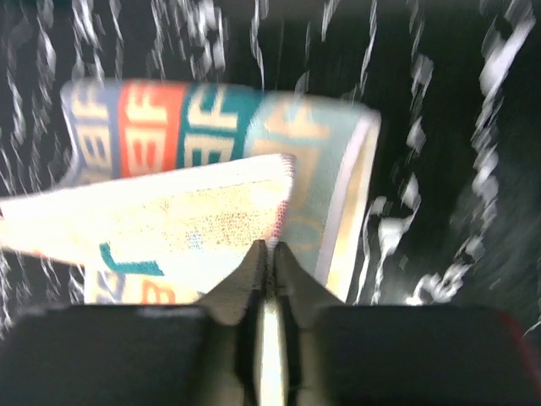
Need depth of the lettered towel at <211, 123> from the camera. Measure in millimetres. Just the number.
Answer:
229
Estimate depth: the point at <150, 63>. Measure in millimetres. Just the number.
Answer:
263
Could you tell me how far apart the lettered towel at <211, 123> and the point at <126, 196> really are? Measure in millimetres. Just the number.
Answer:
75
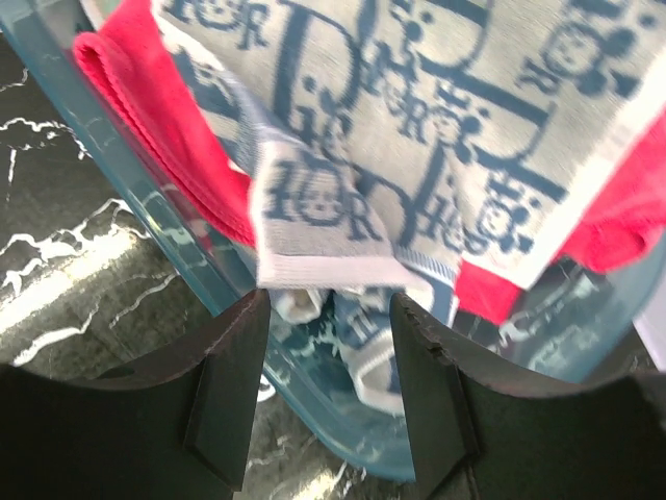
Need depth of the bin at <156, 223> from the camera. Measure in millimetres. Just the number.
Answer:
234
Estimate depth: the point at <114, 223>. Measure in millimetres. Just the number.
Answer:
230
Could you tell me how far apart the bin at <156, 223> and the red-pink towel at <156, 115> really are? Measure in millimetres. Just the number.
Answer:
65
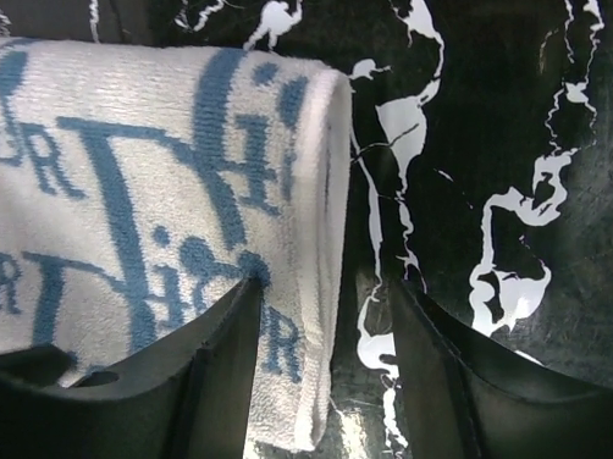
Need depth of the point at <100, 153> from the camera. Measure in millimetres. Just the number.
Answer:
143
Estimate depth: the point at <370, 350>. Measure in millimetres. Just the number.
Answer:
167
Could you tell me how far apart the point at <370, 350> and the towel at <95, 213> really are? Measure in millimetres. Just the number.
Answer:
103
